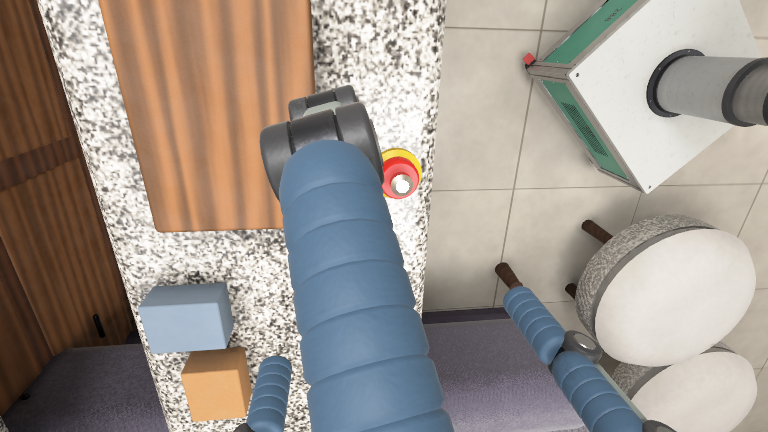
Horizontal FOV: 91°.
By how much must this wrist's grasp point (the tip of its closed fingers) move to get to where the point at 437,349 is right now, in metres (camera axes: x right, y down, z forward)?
(0.172, 0.398, 1.028)

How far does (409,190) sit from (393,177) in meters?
0.03

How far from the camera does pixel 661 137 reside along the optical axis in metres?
1.22

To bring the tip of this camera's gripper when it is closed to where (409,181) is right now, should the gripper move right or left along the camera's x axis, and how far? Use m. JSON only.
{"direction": "right", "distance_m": 0.033}

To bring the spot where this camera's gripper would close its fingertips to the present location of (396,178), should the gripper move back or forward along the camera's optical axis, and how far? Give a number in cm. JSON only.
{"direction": "forward", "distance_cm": 28.3}

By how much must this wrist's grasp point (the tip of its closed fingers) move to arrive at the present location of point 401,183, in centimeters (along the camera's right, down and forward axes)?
(2.3, -6.5, 28.2)

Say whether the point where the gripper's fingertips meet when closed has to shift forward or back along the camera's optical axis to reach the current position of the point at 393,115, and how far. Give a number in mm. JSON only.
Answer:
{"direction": "forward", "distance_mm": 304}

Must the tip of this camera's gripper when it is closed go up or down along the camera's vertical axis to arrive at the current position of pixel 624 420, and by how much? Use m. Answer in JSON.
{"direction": "down", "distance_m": 0.039}

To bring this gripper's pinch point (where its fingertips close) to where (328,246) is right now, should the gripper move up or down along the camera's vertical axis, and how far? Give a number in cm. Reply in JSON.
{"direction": "up", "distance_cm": 2.2}

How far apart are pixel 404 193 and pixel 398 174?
2.4 cm

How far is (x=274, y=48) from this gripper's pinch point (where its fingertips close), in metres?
0.32

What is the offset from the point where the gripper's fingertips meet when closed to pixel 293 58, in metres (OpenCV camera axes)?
(-0.093, -0.192, 0.225)

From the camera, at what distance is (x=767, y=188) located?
1752 mm

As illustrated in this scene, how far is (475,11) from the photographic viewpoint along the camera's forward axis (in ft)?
4.24

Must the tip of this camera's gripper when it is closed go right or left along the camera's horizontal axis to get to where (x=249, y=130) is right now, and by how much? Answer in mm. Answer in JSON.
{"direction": "left", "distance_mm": 148}

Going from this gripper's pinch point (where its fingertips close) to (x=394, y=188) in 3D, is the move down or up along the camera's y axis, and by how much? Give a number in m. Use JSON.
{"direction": "up", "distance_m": 0.060}

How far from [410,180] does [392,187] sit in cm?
2.3

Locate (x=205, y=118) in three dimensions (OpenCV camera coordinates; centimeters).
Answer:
(-19.5, -10.6, 41.2)

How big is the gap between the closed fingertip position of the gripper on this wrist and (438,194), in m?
1.40

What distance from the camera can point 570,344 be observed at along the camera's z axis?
0.15 metres
